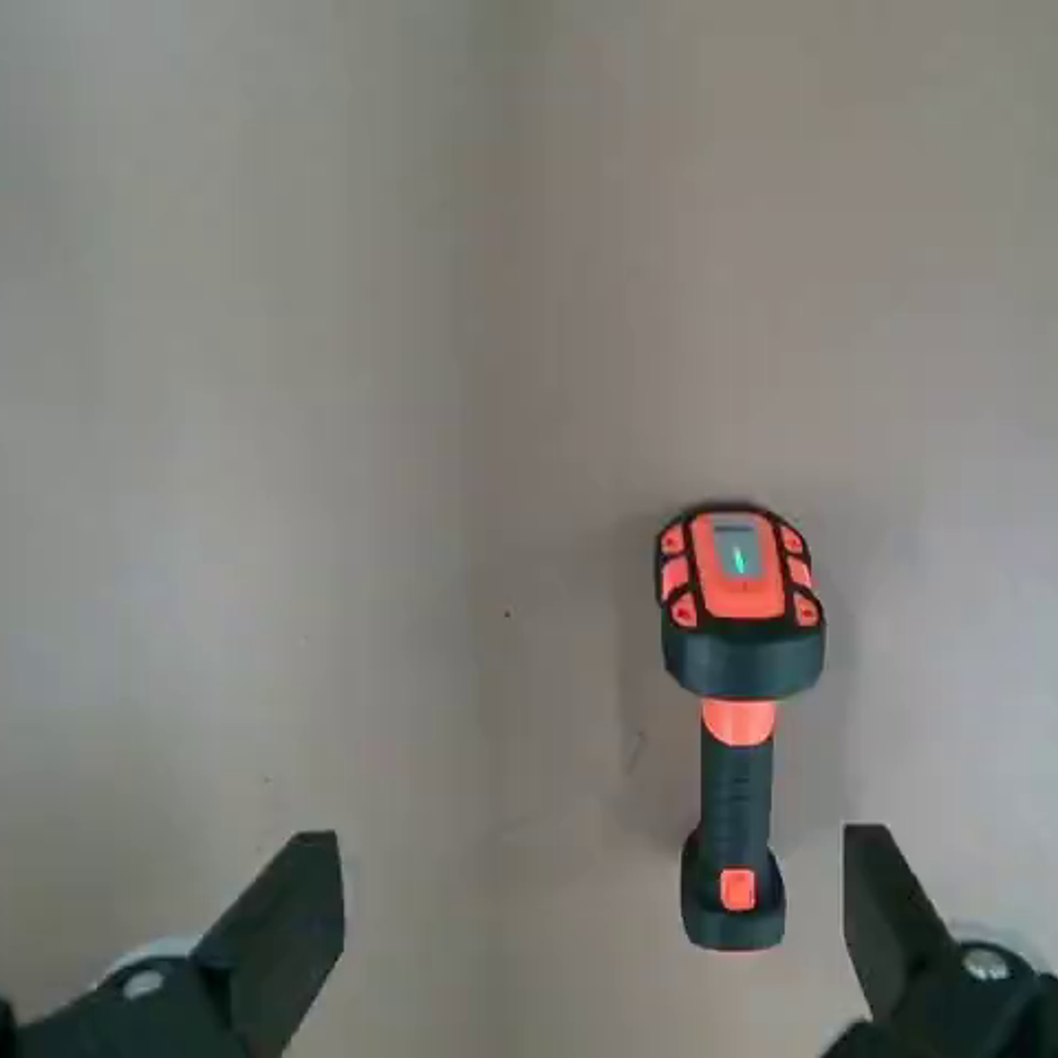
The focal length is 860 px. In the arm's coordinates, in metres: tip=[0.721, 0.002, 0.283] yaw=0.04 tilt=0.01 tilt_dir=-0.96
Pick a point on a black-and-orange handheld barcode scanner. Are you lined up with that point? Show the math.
Black-and-orange handheld barcode scanner: at (743, 616)
Where the gripper would land: (628, 576)
Gap right in the image: about 0.049 m
Gap up in the image: about -0.003 m
Image right, in the arm's axes = (cos(yaw), sin(yaw)) = (cos(0.04), sin(0.04)) = (0.999, 0.040)
Image up, in the arm's axes = (-sin(yaw), cos(yaw)) = (-0.040, 0.999)
Move = gap right * image right + gap up * image up = 0.049 * (0.999, 0.040) + (-0.003) * (-0.040, 0.999) = (0.049, -0.001) m
Goal = tip + move = (0.721, 0.002) + (0.049, -0.001) = (0.770, 0.001) m
Length of the move = sqrt(0.049^2 + (-0.001)^2) = 0.049 m
Lined up (within 0.02 m)? 0.049 >= 0.02, so no
